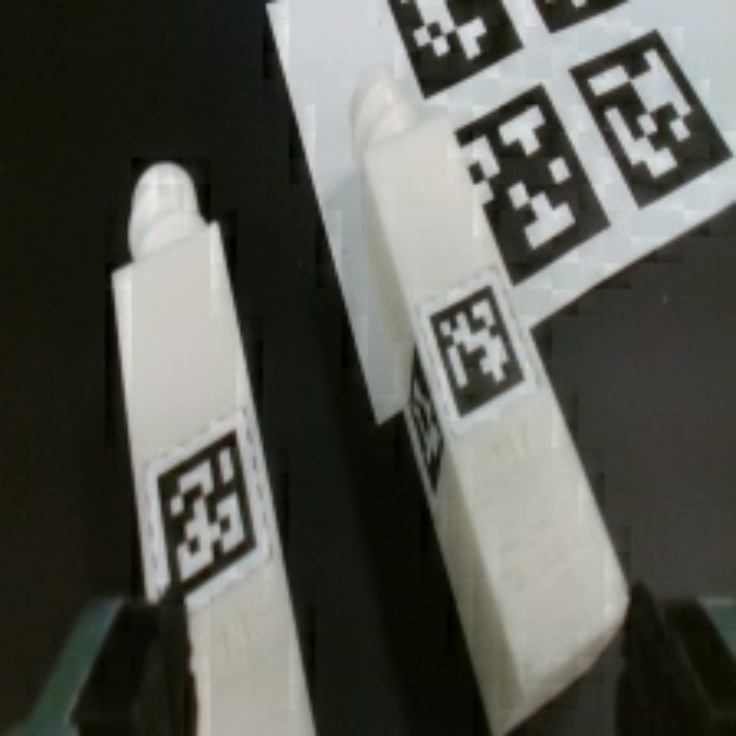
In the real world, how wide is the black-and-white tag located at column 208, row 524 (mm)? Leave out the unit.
26

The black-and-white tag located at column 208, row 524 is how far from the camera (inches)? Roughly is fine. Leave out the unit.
5

